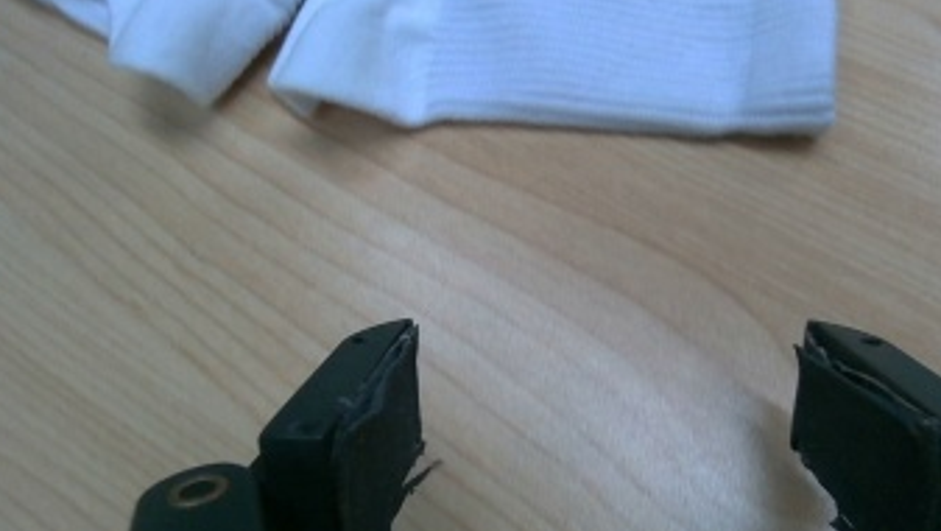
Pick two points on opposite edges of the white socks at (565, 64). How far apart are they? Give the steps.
Physical size: about 17.5 cm
Opposite edges: (118, 64), (833, 64)
Apparent size = 833 - 118 = 715 px
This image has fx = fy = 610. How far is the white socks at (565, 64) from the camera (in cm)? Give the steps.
Depth = focal length * physical size / apparent size = 610 * 17.5 / 715 = 14.9 cm
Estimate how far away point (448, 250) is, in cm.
14.4
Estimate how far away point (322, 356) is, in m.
0.136
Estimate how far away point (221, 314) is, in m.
0.144
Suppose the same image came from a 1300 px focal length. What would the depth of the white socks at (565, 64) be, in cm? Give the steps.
Depth = focal length * physical size / apparent size = 1300 * 17.5 / 715 = 31.8 cm
